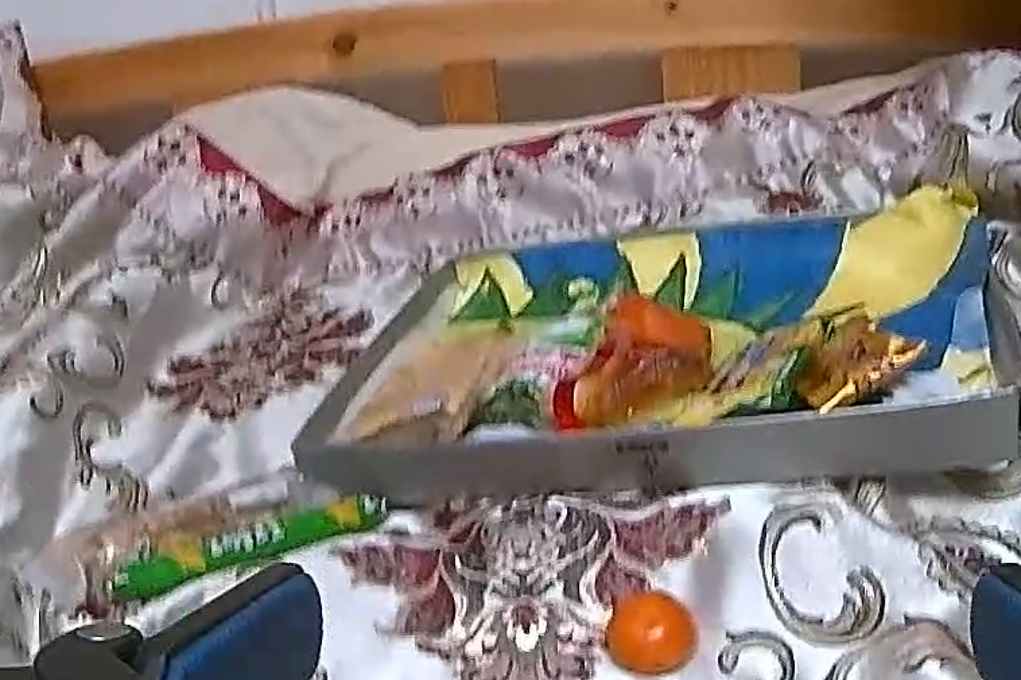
[request] Which way should the camera turn, right or left, for the grey tray at (974, 432) to leave the frame before whatever is at the centre of the current view does?
[reply] Left.
[request] If the grey tray at (974, 432) gets towed away from the middle of the image, which side goes first, left or right?
[reply] Right.
